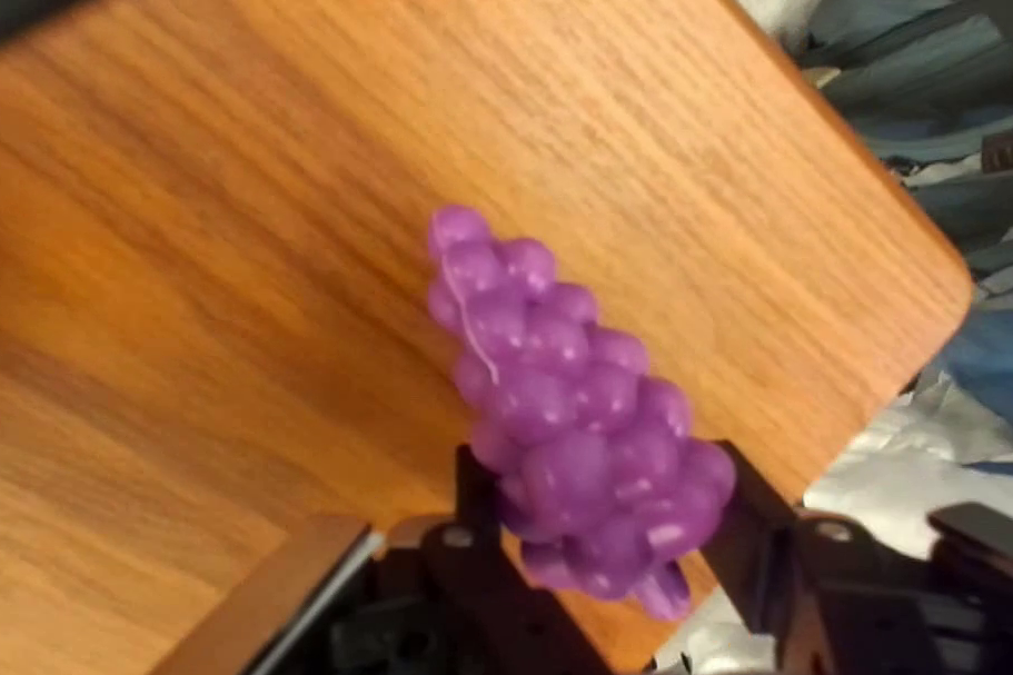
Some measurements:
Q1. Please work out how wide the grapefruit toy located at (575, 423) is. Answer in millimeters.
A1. 36 millimeters

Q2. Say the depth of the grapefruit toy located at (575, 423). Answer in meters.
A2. 0.144 meters

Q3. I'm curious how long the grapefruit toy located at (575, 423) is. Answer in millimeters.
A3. 78 millimeters

